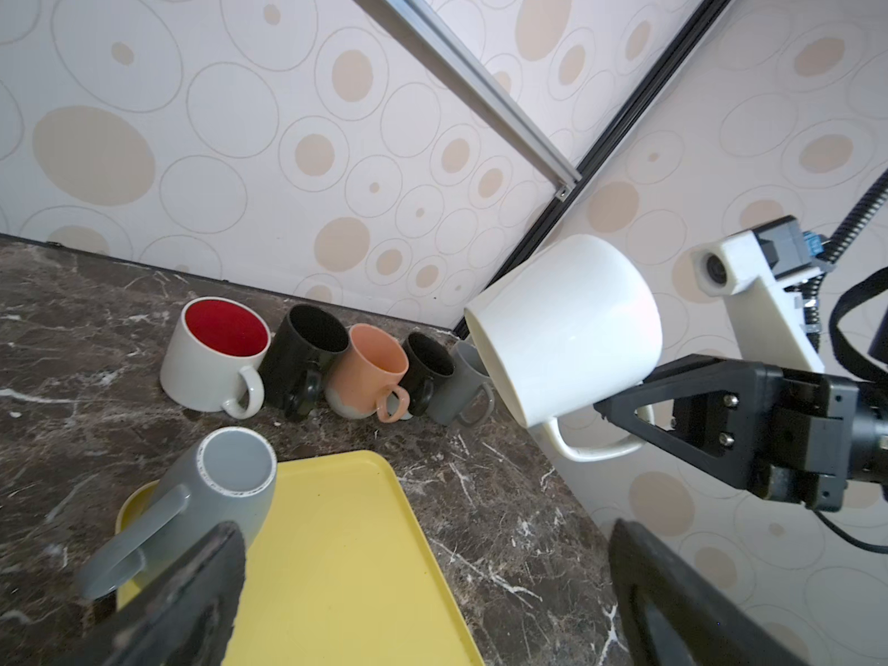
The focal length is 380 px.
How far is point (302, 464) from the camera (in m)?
0.398
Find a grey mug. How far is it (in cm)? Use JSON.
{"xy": [468, 383], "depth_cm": 58.0}
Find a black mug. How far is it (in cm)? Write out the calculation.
Location: (282, 371)
Opposite edges: (270, 345), (324, 375)
Span in the image = √((324 − 270)² + (375 − 345)²) = 62 px
Actual span ≈ 7.3 cm
Depth = focal length × actual span ÷ span in the image = 380 × 7.3 ÷ 62 = 44.7 cm
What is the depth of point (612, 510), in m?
0.738
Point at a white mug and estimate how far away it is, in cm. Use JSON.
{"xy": [564, 325], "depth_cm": 19.9}
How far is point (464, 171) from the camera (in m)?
0.699
